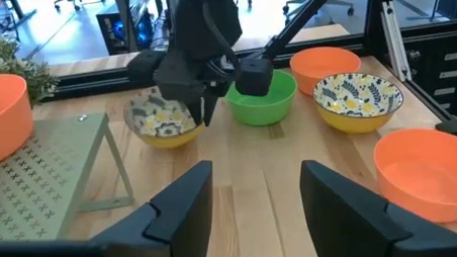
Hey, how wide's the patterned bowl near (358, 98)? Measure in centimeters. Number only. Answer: 11.3
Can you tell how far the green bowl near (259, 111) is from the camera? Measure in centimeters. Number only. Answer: 48.8
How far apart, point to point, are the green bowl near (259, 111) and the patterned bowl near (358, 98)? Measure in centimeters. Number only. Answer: 15.8
